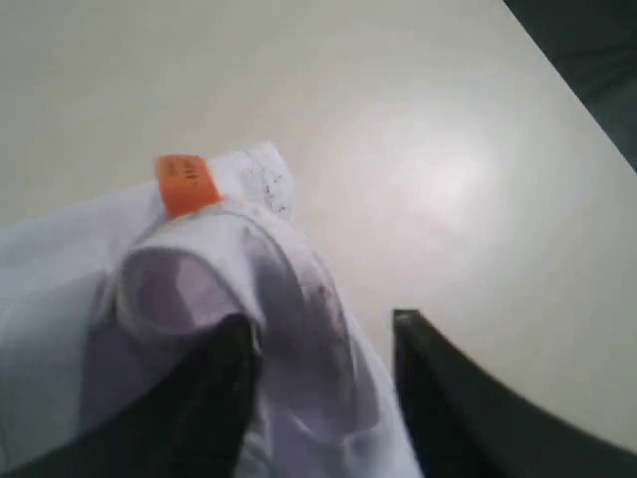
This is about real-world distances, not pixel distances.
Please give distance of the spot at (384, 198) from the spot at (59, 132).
19.4 cm
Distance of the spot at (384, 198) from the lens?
32.8 cm
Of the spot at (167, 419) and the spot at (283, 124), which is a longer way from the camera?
the spot at (283, 124)
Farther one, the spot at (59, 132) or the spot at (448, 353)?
the spot at (59, 132)
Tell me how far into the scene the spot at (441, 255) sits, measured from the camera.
33.5 cm
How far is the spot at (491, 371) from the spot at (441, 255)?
7.9 cm
